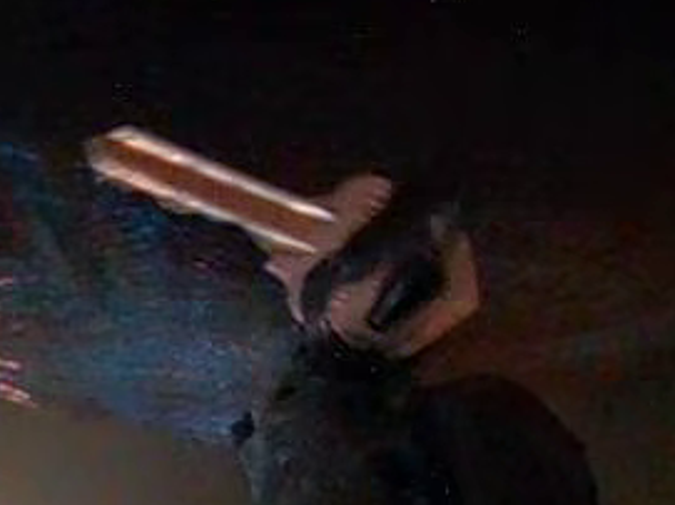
Prompt: how far away is the spot at 335,354 from the camera in this shot
Answer in a sentence.
Response: That's 9.4 cm.

Prompt: By what amount is the key at 282,217 deeper than the spot at 434,451? Answer in a sentence.
Response: The key at 282,217 sits 2.4 cm further back.

Prompt: Measure the key at 282,217 to the spot at 339,352, straight line. Tell me briefly.
Response: About 1.5 cm apart.

Prompt: How much is the distance from the spot at 432,401 to the spot at 434,451? Answer in a sentence.
Response: That's roughly 0.8 cm.

Prompt: Range to the spot at 339,352? Tell me briefly.
Response: Approximately 9.4 cm.

Prompt: Guess how far the spot at 432,401 is from the lens. Tell me briefly.
Response: Roughly 8.3 cm from the viewpoint.

